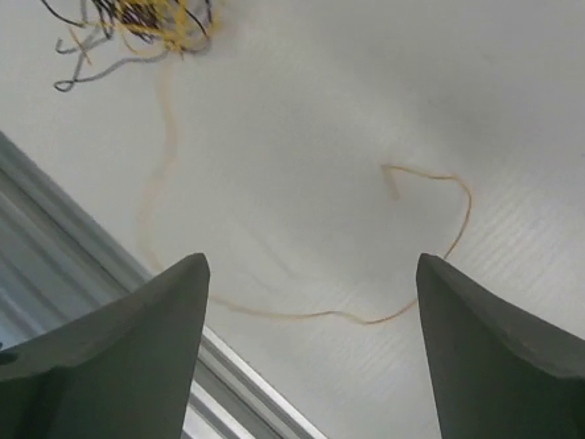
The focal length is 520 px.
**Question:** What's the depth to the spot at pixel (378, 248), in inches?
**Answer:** 14.2 in

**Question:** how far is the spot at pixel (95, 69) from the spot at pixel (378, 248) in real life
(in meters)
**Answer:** 0.251 m

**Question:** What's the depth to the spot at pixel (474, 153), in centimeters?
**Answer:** 33.6 cm

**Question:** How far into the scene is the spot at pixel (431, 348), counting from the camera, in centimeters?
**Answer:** 13.2 cm

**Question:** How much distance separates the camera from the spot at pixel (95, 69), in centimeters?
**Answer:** 39.3 cm

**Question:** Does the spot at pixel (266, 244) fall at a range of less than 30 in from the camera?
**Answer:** yes

